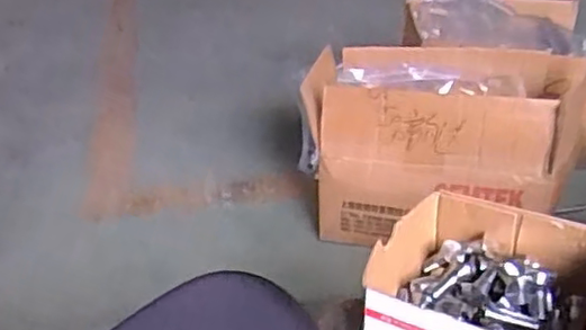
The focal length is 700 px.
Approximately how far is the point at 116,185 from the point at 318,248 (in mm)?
513

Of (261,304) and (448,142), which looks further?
(448,142)

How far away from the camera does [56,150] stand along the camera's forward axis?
1.612m

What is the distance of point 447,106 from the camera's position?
3.466 ft

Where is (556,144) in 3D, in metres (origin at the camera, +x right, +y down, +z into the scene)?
(0.381, -0.028, 1.046)

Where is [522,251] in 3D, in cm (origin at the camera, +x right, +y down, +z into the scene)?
(17.2, 6.6, 53.4)

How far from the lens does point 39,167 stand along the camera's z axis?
1546 mm

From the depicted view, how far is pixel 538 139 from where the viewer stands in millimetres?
1047

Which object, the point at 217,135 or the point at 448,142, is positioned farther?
the point at 217,135

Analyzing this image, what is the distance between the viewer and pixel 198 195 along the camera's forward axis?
142.2cm

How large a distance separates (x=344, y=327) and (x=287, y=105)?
102.4cm

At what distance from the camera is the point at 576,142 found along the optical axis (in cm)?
108.5

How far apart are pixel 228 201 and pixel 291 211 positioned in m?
0.142

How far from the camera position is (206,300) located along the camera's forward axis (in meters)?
0.400

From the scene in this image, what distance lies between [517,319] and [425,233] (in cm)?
10.1

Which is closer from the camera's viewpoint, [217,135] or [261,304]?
[261,304]

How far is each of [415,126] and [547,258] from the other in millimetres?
570

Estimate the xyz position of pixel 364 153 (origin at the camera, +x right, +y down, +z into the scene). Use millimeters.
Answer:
(113, -17, 1120)

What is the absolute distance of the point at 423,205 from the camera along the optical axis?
54.5 cm

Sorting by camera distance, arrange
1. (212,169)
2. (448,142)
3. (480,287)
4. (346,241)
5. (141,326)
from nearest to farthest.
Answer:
(141,326) < (480,287) < (448,142) < (346,241) < (212,169)

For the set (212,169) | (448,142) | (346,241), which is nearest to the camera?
(448,142)

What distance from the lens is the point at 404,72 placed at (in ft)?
3.938

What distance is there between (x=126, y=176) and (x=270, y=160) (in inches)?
12.78
